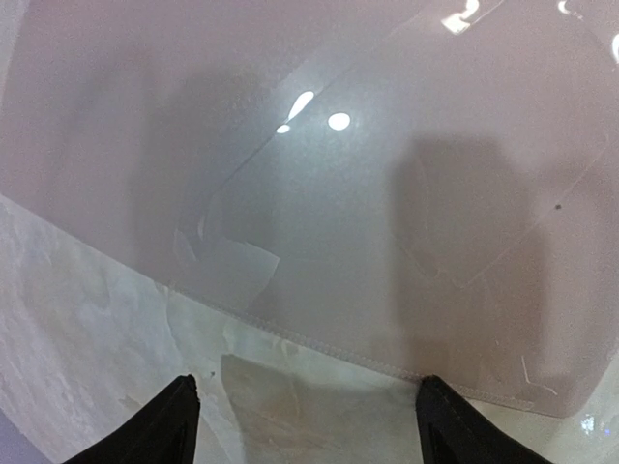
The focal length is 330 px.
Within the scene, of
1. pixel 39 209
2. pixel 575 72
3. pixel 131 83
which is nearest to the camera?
pixel 575 72

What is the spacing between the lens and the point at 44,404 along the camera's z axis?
0.540ft

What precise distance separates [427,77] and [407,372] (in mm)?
89

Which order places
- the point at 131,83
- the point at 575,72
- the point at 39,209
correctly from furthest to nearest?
1. the point at 39,209
2. the point at 131,83
3. the point at 575,72

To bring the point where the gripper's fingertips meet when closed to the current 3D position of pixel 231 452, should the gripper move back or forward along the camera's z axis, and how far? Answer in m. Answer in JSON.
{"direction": "forward", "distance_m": 0.027}

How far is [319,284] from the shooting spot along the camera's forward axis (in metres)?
0.097

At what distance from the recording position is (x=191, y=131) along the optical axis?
0.100m

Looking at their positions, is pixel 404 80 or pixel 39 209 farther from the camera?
pixel 39 209

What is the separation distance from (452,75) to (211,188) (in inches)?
3.14

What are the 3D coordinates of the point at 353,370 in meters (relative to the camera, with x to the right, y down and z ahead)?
(0.015, 0.047, 0.099)

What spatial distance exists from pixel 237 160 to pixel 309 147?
0.89 inches

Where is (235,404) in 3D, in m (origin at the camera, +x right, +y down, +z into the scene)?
(-0.028, 0.069, 0.113)

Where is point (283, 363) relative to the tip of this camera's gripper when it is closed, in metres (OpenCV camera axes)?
(-0.008, -0.006, 0.012)

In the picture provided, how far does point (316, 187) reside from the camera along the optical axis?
9.3 centimetres

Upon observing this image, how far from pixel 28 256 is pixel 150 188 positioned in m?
0.106

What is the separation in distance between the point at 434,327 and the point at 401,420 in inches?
1.51

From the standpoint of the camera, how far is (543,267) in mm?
80

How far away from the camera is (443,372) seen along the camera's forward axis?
3.62 inches

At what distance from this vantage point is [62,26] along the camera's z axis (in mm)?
110

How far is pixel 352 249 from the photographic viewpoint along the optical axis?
0.306 feet

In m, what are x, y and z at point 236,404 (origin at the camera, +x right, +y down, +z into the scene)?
(-0.027, 0.069, 0.113)

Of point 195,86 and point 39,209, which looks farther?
point 39,209

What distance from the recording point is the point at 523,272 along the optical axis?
0.082 metres

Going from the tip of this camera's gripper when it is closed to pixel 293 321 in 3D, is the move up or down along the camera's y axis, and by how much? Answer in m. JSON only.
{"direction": "up", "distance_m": 0.023}

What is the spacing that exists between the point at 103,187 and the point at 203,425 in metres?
0.108

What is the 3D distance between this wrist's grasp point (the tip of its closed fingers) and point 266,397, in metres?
0.025

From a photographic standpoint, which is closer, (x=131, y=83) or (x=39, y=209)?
(x=131, y=83)
